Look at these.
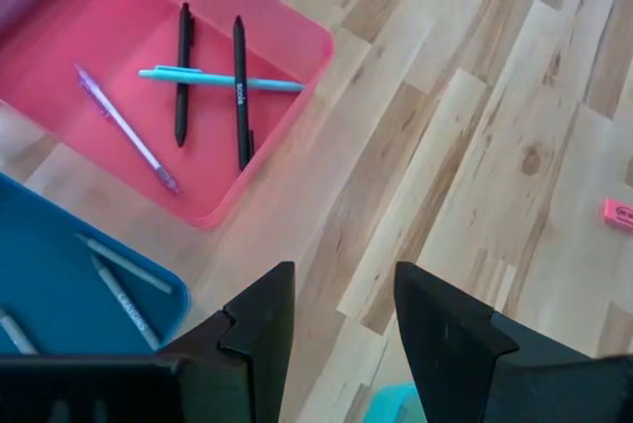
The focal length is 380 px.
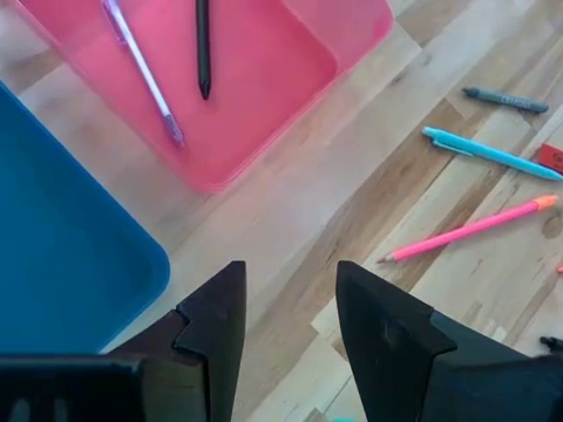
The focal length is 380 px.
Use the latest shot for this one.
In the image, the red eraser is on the right.
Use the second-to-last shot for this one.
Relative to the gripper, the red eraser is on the right.
